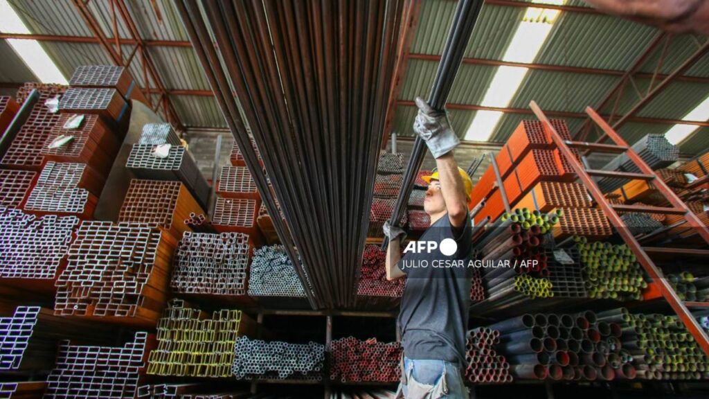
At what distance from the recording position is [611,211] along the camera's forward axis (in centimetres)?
393

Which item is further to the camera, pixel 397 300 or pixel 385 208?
pixel 385 208

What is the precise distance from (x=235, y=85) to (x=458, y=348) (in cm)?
207

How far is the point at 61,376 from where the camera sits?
3.58m

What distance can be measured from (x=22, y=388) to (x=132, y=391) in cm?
91

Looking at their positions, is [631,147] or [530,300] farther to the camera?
[631,147]

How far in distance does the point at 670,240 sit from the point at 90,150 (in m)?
8.50

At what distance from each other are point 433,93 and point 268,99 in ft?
2.89

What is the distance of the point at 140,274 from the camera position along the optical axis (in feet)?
12.4

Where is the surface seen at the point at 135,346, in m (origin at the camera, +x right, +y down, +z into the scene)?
(-2.37, 1.58, 3.74)

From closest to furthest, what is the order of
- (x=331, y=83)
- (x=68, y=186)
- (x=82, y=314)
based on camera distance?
(x=331, y=83)
(x=82, y=314)
(x=68, y=186)

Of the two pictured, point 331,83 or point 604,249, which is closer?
point 331,83

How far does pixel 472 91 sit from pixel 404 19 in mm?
3223

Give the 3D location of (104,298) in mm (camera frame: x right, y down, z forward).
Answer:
(-2632, 1041, 3654)

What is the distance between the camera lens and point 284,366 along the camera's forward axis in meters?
3.80

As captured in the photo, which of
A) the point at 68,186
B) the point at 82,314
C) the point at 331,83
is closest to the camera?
the point at 331,83

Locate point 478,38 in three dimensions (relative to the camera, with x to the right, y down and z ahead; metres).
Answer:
(2.83, -3.67, 7.89)

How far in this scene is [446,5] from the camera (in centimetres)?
729

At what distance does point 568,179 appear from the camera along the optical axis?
5008 millimetres

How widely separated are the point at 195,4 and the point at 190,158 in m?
4.44

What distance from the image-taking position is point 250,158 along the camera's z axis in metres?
2.27

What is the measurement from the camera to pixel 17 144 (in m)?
4.79

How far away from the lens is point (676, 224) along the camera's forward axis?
13.6 ft
